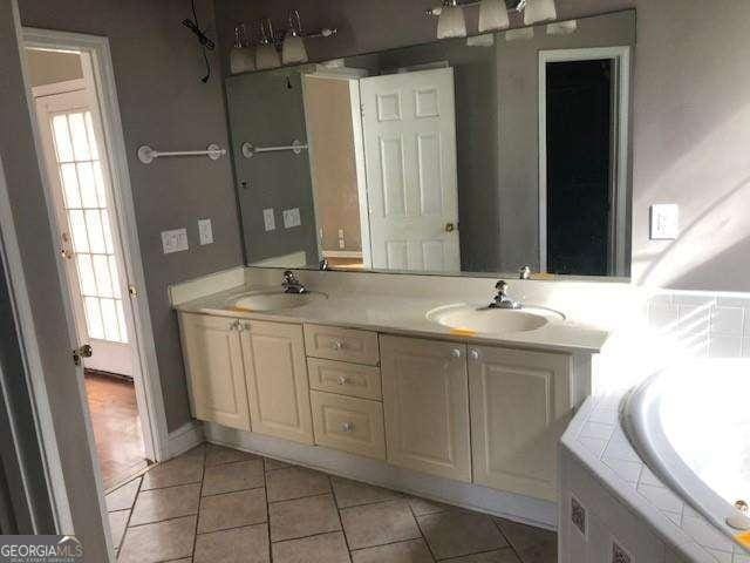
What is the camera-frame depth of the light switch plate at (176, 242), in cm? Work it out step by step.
Edges: (161, 243), (188, 239)
Actual size across the line of sight: about 13.3 cm
Size in the image = sqrt((188 - 161)^2 + (243 - 239)^2) = 27 px
Focal length: about 600 px
Depth = focal length * actual size / size in the image = 600 * 13.3 / 27 = 295.6 cm
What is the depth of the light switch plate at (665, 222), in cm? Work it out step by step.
Edges: (664, 203), (664, 240)
Actual size across the line of sight: about 13.9 cm
Size in the image = 240 - 203 = 37 px
Depth = focal length * actual size / size in the image = 600 * 13.9 / 37 = 225.4 cm
